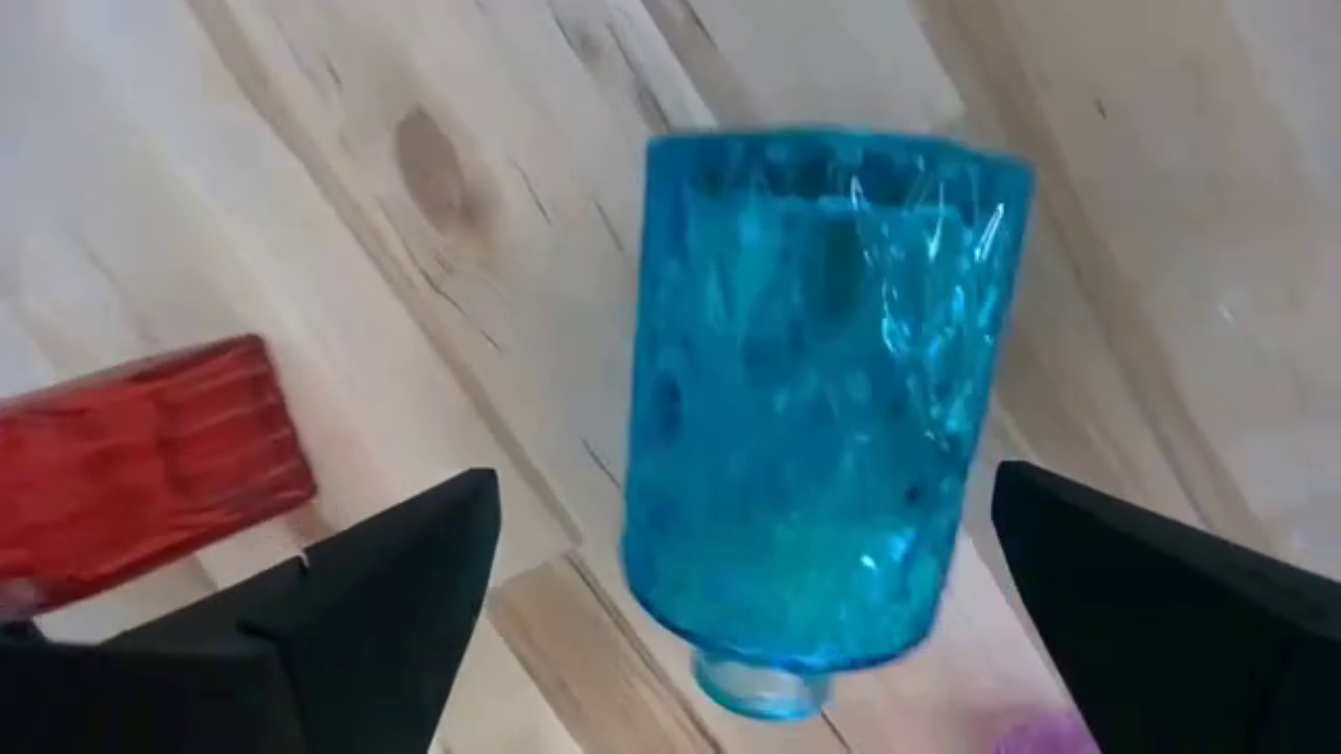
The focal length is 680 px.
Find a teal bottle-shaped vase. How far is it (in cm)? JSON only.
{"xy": [830, 237], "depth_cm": 10.0}
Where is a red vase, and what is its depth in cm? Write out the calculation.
Position in the image: (151, 453)
Endpoints: (98, 374), (162, 565)
Size in pixels = √((162 - 98)² + (565 - 374)²) = 201 px
Actual size ≈ 4.8 cm
Depth = focal length · actual size / size in pixels = 680 · 4.8 / 201 = 16.2 cm
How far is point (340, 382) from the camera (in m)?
0.191
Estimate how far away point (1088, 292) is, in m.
0.139
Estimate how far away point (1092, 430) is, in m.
0.146
